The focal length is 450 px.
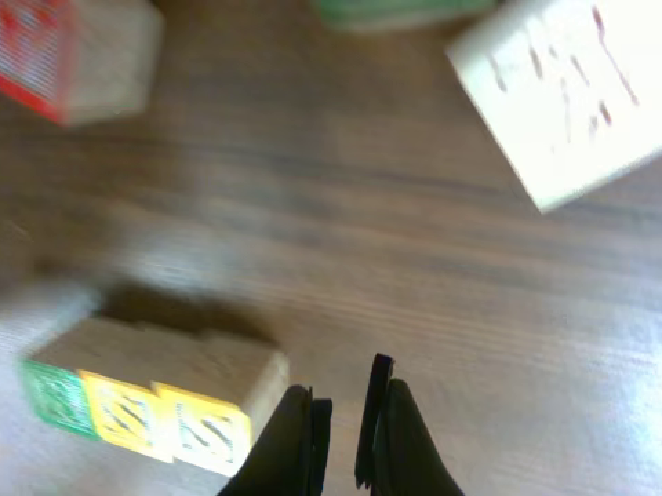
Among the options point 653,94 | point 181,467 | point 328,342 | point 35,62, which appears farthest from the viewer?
point 181,467

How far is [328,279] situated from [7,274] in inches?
5.70

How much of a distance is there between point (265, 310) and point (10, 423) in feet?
0.624

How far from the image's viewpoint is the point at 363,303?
0.454 feet

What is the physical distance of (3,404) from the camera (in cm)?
23.1

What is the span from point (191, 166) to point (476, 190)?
0.084 m

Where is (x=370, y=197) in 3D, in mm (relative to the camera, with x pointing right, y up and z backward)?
(11, 14, -124)

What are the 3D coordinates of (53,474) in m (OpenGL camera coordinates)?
(-0.157, -0.128, -0.246)

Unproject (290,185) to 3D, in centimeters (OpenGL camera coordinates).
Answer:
(-1.2, 1.8, -12.9)

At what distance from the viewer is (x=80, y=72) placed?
108 mm

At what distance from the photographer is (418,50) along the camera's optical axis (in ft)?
0.346

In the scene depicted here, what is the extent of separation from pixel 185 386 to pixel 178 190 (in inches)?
2.43

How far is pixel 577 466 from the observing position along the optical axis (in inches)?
5.50

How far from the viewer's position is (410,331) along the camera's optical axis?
0.137m

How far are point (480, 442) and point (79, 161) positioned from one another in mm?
163

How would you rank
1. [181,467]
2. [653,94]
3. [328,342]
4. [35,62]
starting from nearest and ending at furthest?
[653,94] → [35,62] → [328,342] → [181,467]

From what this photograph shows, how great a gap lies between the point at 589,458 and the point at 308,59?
142mm

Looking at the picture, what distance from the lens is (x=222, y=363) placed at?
148 mm

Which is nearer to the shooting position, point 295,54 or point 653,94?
point 653,94

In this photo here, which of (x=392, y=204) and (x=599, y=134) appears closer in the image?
(x=599, y=134)

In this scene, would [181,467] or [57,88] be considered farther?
[181,467]

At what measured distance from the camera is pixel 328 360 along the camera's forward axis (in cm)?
15.2

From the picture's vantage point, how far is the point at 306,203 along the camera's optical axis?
130mm
